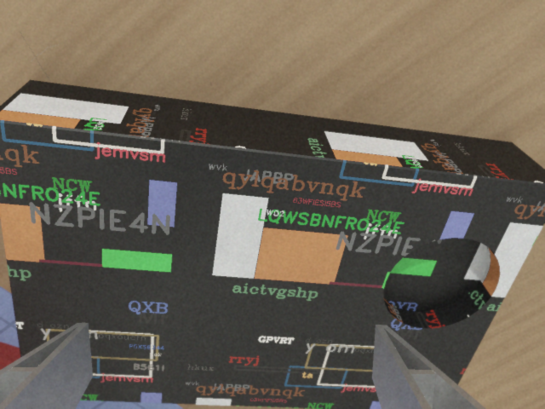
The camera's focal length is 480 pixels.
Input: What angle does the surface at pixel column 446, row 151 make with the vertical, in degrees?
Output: 0°
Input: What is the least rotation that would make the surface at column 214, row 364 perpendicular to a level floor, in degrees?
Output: 90°
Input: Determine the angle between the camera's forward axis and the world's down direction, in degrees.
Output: 32°
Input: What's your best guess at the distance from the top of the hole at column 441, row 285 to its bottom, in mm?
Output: 8 mm
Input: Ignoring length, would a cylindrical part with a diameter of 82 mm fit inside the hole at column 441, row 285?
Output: nope
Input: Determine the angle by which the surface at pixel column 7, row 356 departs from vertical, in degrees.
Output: 0°
